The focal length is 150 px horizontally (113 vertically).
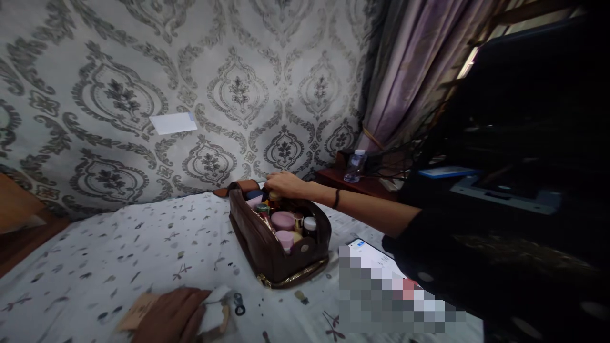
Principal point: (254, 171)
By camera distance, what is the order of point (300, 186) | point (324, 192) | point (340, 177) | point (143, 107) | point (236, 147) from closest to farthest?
point (324, 192) → point (300, 186) → point (143, 107) → point (236, 147) → point (340, 177)

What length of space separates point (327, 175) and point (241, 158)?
0.45m

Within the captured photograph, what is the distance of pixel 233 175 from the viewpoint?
2.273ft

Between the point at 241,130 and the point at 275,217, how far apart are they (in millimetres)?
444

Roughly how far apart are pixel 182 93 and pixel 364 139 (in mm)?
904

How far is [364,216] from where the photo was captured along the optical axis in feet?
0.73

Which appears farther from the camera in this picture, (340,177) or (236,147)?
(340,177)

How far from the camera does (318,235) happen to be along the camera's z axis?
29.1 cm

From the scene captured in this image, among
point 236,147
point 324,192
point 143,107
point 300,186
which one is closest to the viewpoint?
point 324,192

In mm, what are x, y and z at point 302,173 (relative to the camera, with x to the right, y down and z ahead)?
(267, 15, 836)

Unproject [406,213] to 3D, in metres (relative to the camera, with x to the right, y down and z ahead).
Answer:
(0.190, 0.070, 0.188)

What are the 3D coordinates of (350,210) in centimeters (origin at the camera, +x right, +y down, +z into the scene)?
(15.3, 8.2, 24.0)

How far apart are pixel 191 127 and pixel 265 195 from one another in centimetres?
40.5

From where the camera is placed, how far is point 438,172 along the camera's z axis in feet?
1.32

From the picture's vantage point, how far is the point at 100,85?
40.1 cm

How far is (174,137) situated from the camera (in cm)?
53.5

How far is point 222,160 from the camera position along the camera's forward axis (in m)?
0.64

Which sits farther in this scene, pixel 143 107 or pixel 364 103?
pixel 364 103

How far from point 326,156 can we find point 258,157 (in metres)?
0.41

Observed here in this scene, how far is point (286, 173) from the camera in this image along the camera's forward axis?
39.0cm

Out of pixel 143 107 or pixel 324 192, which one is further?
pixel 143 107

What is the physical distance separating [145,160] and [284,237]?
1.869 ft

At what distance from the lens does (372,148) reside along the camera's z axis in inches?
32.54
